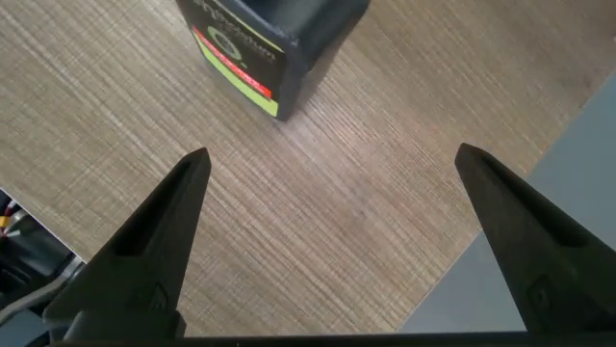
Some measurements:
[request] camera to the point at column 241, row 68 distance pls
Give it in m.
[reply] It's 0.143 m away.
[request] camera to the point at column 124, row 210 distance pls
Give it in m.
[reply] It's 0.166 m away.
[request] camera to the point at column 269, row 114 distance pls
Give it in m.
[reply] It's 0.177 m away.
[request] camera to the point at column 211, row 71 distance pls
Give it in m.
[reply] It's 0.175 m away.
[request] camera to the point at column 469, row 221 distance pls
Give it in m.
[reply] It's 0.202 m away.
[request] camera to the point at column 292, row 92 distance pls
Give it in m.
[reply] It's 0.136 m away.
